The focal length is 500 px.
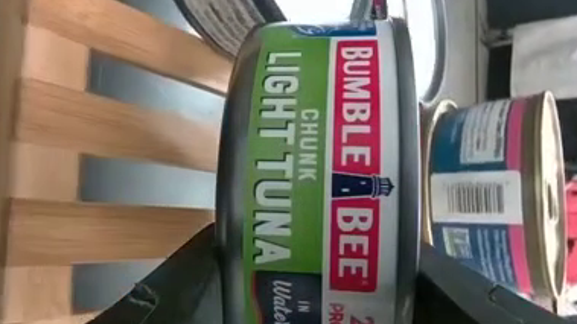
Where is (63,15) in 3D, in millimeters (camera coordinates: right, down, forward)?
(-54, -35, 115)

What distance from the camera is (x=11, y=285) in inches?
4.01

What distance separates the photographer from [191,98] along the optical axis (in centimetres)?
14.9

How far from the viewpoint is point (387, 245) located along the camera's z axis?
3.22 inches

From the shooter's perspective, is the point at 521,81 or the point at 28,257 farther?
the point at 521,81

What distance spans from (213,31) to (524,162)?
0.382 ft

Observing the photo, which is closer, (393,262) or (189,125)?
(393,262)

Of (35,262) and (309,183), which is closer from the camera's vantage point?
(309,183)

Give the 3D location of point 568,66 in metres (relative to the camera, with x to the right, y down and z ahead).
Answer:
(2.370, -0.813, 4.315)

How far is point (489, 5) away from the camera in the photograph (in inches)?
192.19

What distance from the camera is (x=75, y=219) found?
4.48 inches

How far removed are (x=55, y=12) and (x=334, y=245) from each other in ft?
0.279

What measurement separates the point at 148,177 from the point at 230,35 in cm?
5.1

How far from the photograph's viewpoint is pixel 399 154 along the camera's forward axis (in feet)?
0.272

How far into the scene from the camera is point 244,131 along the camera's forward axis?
0.086 m

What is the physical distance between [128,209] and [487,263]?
13.6 centimetres

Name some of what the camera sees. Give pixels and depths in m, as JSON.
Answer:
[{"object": "green-labelled Bumble Bee tuna tin", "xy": [320, 198], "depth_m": 0.083}]

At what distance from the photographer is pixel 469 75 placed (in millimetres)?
4355
